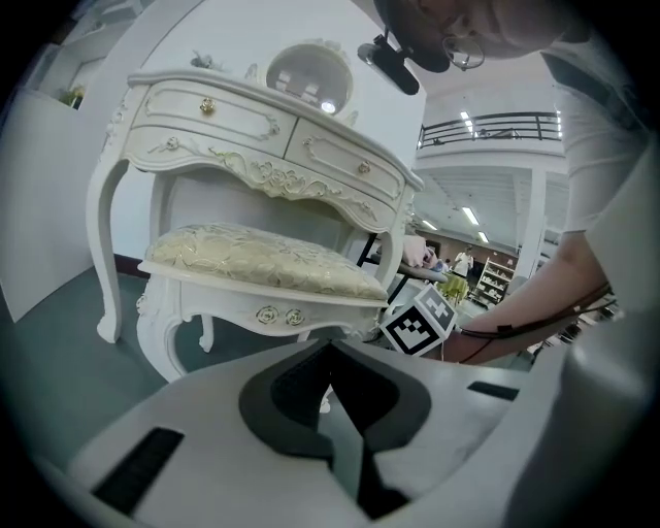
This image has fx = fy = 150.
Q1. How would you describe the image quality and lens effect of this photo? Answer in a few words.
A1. Fisheye distortion, dark corners, slightly soft.

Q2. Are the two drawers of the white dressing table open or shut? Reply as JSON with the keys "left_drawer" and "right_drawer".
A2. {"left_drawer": "shut", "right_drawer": "shut"}

Q3. depth from camera for the carved white dressing table @ x=259, y=135
Measure in cm.
A3. 26.0cm

Q4. Between the surface at x=197, y=191 and the surface at x=420, y=341, which is further from where the shot was taken?
A4. the surface at x=197, y=191

Q5. Compare the depth of the surface at x=322, y=223 and the surface at x=451, y=287. Which is farther?
A5. the surface at x=451, y=287

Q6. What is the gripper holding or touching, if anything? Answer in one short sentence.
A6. The gripper doesn't appear to be holding anything.

